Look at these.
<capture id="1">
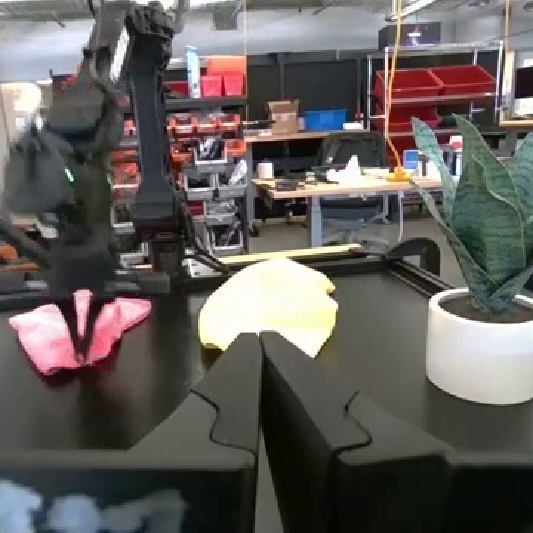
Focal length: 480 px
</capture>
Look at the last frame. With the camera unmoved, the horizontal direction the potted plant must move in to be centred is left.
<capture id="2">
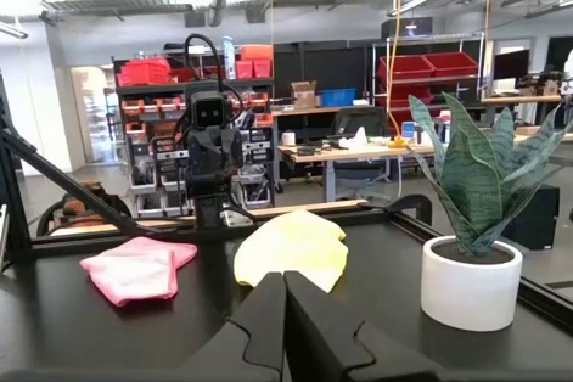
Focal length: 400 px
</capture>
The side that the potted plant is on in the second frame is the right.
